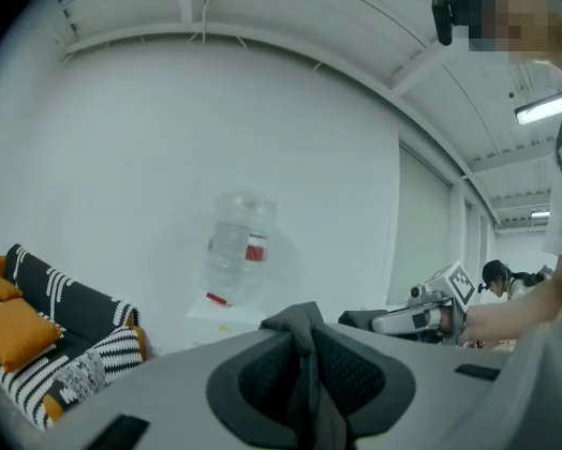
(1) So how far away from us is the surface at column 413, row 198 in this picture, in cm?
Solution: 147.3
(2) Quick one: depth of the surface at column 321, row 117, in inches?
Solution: 43.0
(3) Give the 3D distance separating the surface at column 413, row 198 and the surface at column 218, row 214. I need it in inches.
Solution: 76.7
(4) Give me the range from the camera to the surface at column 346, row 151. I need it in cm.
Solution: 110.2
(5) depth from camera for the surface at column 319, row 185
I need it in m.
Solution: 1.007
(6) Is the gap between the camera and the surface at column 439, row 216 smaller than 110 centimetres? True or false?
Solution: False
